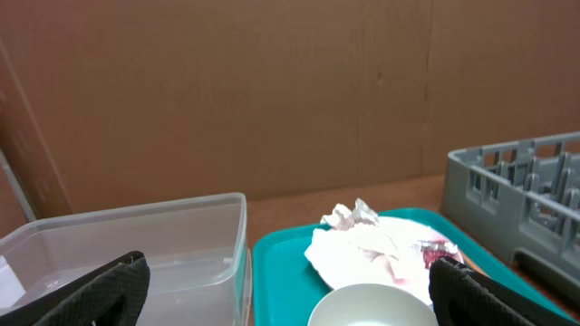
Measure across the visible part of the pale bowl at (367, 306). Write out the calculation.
Physical size ≈ 10.4 cm
Edge pixels: (316, 304), (426, 304)
Size in pixels = 426 - 316 = 110 px
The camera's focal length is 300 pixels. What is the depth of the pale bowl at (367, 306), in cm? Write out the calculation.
Depth = focal length · physical size / size in pixels = 300 · 10.4 / 110 = 28.4 cm
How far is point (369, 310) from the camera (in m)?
0.305
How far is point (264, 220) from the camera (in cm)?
55.8
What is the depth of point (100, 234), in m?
0.422
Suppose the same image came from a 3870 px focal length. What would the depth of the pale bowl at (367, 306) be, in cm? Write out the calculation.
Depth = focal length · physical size / size in pixels = 3870 · 10.4 / 110 = 365.9 cm
